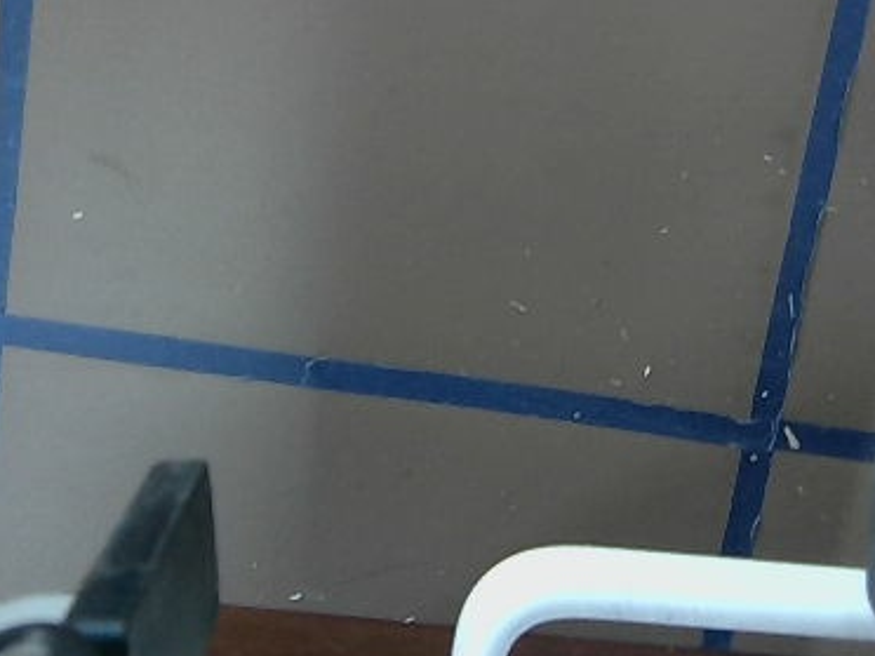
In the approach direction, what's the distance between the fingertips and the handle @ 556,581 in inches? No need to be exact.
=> 1 inch.
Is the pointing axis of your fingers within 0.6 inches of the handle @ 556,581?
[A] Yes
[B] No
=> [B] No
